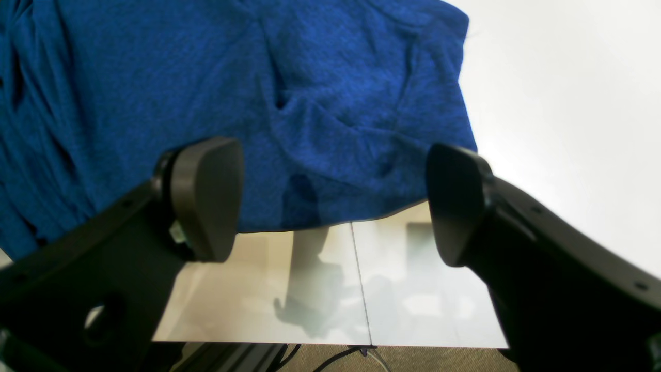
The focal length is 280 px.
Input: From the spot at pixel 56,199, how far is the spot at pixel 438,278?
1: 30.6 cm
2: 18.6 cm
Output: 1
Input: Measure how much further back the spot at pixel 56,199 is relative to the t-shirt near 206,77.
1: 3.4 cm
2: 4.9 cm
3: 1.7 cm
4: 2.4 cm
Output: 2
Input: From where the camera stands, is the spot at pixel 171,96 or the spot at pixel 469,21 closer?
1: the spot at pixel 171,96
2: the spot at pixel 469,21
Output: 2
